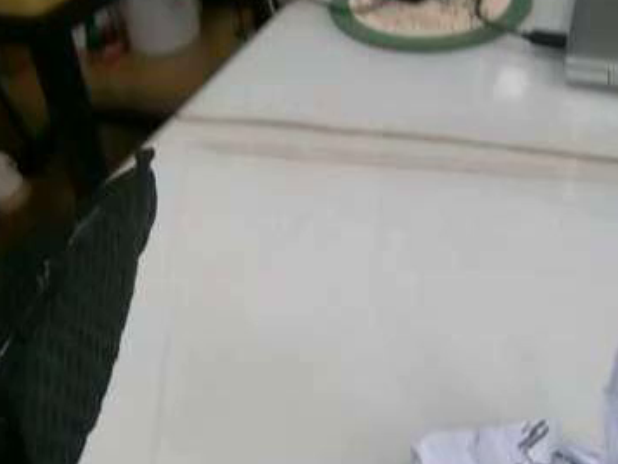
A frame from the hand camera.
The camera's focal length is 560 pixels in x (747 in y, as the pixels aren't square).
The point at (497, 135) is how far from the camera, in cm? Roughly 41.2 centimeters.
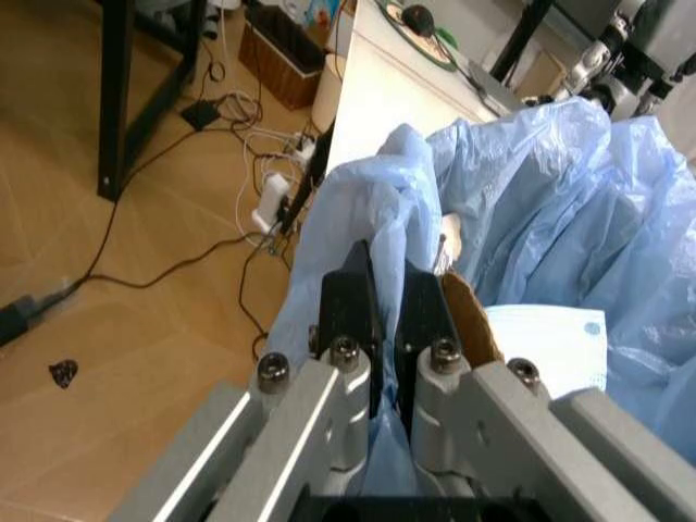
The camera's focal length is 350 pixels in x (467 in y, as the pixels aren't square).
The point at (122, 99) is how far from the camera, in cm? Roughly 93.6 centimeters.
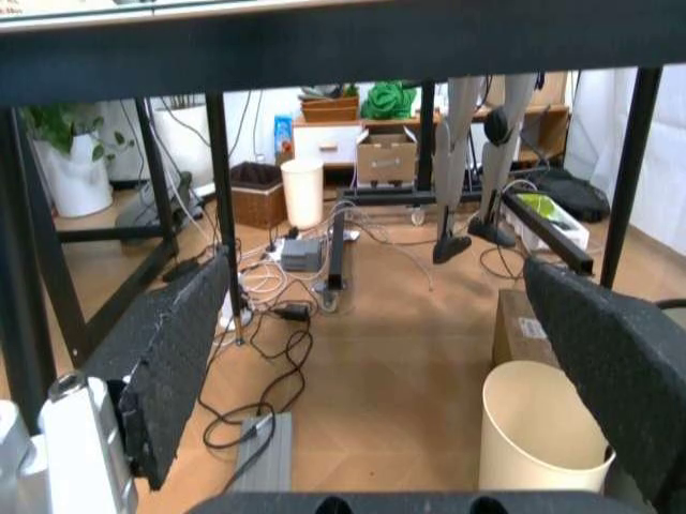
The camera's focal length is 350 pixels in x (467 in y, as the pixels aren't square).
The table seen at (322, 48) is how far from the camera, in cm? Roughly 24.9 centimeters.
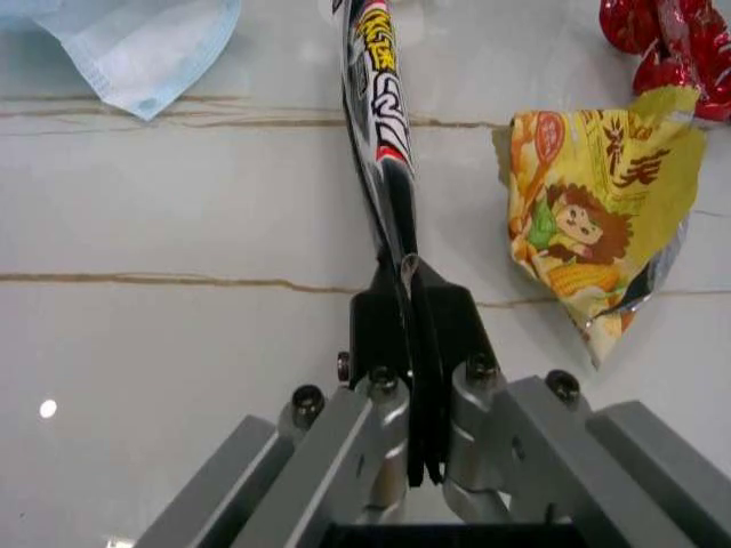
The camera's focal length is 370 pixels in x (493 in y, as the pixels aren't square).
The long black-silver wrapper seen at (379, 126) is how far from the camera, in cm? Roughly 14.9 centimeters.
